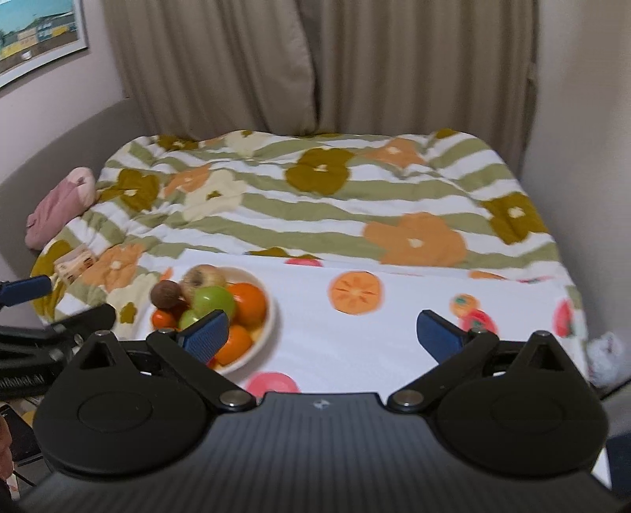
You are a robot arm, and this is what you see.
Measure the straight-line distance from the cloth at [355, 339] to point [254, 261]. 9.3 inches
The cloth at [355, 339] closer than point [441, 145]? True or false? true
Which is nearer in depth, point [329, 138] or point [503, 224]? point [503, 224]
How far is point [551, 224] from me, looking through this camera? 37.4 inches
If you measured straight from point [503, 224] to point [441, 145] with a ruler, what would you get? 18.3 inches
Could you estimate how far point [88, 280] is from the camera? 28.6 inches
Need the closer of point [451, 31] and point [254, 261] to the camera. point [254, 261]
